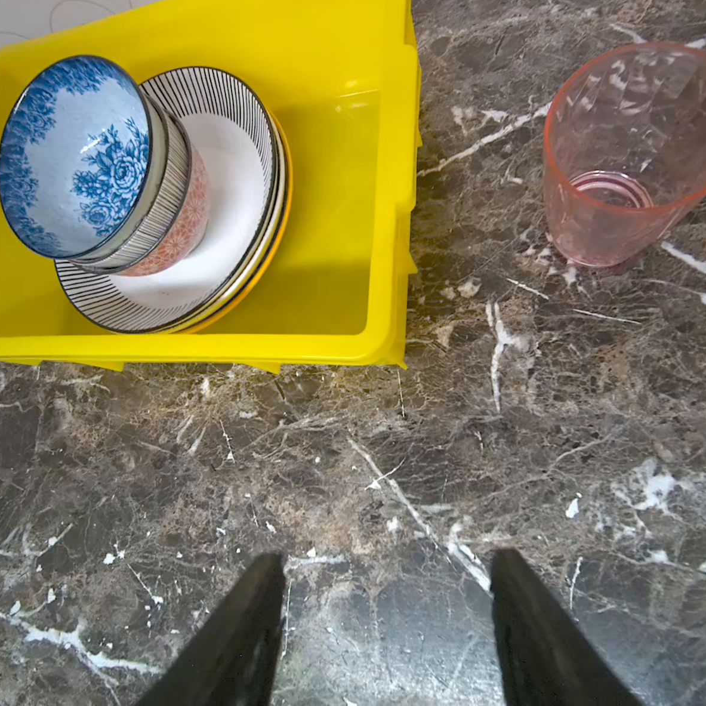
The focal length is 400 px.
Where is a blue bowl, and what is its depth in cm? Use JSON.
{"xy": [75, 152], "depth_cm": 28.4}
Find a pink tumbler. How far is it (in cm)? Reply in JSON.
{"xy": [680, 90], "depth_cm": 19.9}
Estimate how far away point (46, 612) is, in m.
0.328
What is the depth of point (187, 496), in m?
0.314
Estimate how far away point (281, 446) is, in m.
0.301
